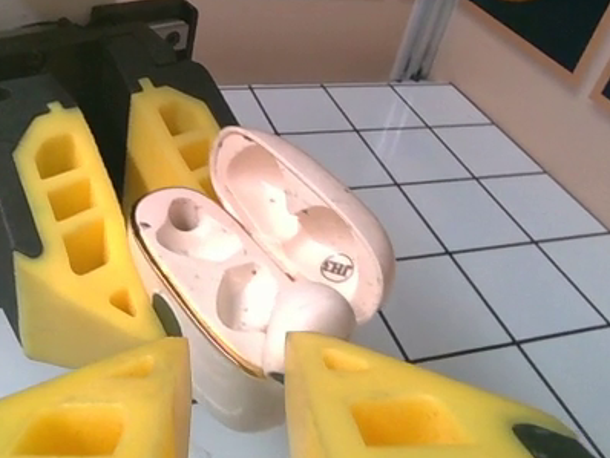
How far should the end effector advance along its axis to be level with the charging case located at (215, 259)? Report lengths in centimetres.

3.4

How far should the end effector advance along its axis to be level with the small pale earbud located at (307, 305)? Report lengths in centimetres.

1.3

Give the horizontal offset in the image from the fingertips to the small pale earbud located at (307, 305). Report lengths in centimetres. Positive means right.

1.2

